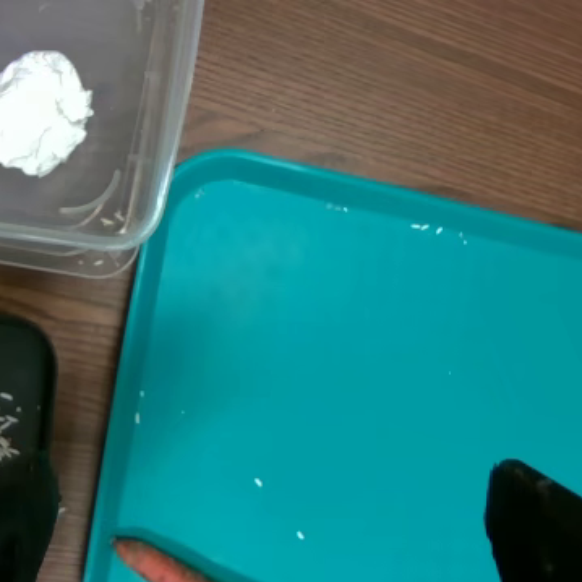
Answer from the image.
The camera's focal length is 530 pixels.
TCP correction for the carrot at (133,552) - 78 millimetres left; 185 millimetres down
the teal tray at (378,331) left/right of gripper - right
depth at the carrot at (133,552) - 291 millimetres
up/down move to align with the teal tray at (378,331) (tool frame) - 98 millimetres down
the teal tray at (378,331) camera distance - 337 millimetres
